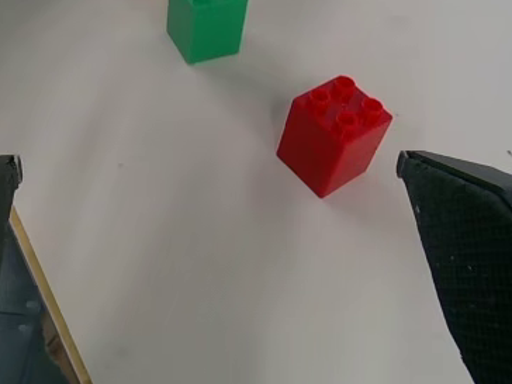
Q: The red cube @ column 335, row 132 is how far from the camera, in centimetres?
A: 22 cm.
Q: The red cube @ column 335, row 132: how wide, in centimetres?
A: 5 cm.
